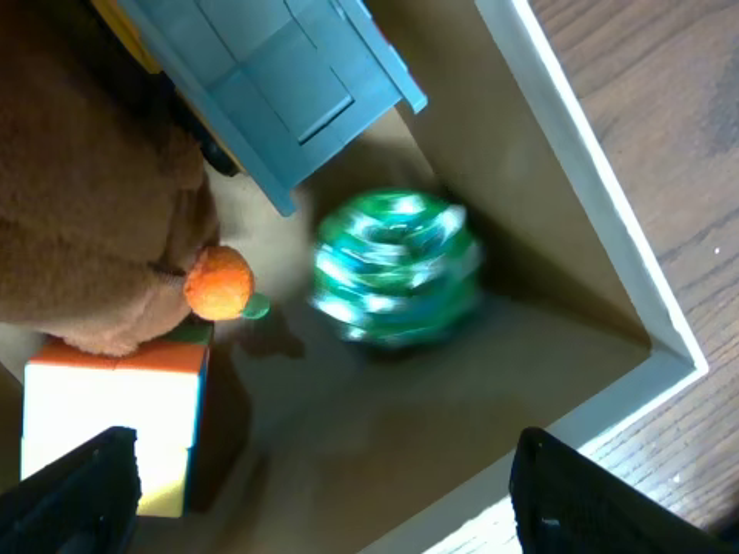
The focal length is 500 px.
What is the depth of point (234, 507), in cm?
17.5
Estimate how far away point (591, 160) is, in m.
0.094
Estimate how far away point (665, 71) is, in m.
0.197
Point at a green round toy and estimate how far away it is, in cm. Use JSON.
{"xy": [397, 256], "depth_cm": 17.9}
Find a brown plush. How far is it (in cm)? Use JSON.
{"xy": [11, 200], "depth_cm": 10.4}
